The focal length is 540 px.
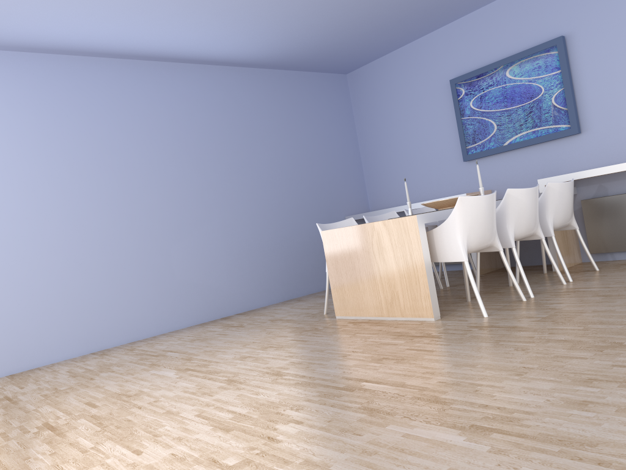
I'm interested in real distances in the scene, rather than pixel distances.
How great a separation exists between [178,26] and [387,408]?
12.9ft

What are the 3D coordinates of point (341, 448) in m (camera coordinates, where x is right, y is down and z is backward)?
(0.09, 0.71, -1.81)

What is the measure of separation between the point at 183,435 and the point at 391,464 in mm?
970

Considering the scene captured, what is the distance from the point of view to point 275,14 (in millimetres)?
4863

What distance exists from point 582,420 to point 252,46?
4.82 meters

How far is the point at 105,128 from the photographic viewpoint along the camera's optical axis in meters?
5.10

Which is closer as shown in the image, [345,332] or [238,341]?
[345,332]

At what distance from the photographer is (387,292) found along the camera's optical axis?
392cm

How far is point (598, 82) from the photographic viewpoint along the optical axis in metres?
4.82

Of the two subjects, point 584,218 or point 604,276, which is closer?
point 604,276

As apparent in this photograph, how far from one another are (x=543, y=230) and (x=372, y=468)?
3.28 m

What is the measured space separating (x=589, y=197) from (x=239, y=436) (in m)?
4.23

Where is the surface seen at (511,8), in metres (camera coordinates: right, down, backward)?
(1.95, -2.22, -5.34)

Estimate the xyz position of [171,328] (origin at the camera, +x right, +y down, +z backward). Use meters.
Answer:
(-1.38, 0.92, -5.30)

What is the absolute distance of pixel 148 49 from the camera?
5.16 meters

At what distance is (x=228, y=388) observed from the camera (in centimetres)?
281

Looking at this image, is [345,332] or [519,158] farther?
[519,158]

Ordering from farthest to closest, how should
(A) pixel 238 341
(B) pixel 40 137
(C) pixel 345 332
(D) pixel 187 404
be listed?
1. (B) pixel 40 137
2. (A) pixel 238 341
3. (C) pixel 345 332
4. (D) pixel 187 404

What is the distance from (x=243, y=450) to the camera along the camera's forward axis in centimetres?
194

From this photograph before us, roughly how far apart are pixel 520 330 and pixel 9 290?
12.9ft

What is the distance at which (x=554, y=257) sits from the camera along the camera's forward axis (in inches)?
192

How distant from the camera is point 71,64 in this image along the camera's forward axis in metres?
4.96

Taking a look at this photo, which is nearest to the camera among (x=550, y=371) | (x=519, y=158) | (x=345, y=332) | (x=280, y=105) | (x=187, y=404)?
(x=550, y=371)
